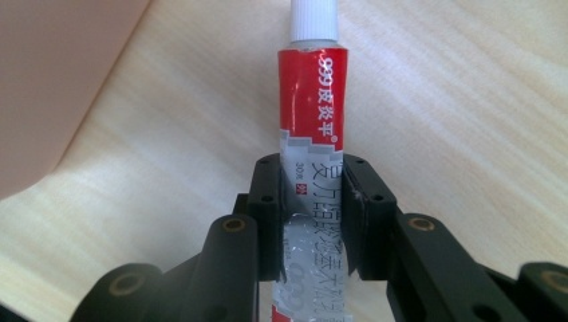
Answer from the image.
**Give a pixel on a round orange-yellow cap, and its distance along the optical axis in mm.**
This image doesn't seem to have a round orange-yellow cap in it.

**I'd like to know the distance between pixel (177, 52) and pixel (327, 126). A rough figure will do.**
67 mm

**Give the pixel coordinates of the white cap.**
(315, 20)

